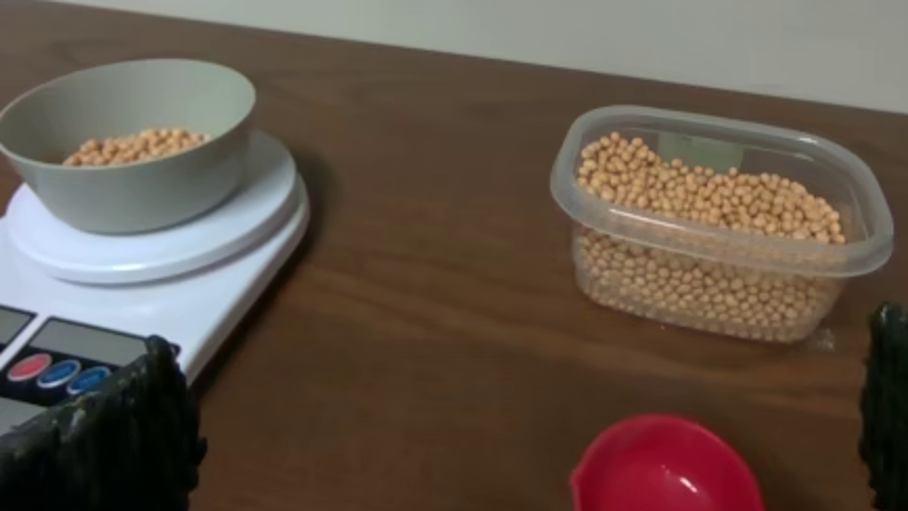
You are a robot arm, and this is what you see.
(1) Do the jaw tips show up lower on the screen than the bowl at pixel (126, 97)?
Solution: yes
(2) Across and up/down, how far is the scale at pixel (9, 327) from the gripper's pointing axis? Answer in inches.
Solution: 8.7 left, 4.7 down
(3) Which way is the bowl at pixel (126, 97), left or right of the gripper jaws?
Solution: left
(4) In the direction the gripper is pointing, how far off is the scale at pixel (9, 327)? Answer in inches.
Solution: 6.5
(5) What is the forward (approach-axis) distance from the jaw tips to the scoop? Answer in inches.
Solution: 4.3
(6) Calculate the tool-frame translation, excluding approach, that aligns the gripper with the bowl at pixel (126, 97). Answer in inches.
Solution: 8.6 left, 2.3 down
